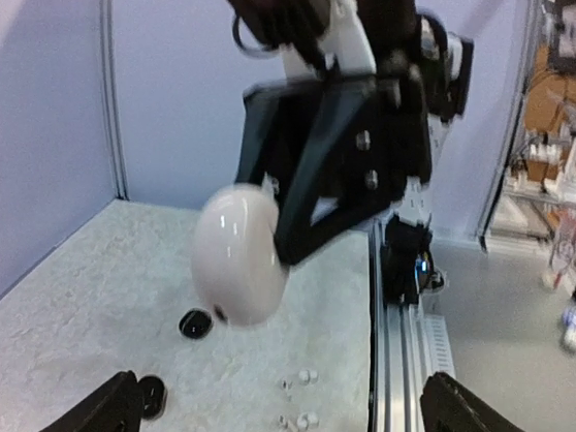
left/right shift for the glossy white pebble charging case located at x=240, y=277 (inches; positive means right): -0.5
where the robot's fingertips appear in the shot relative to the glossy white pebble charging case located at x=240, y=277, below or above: below
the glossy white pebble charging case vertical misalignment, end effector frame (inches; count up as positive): +1.0
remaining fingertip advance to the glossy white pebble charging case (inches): 1.0
